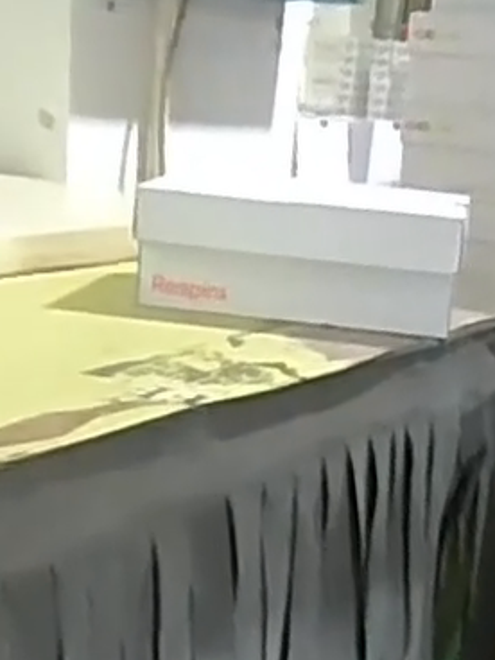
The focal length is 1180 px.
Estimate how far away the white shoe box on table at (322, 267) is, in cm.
114.6
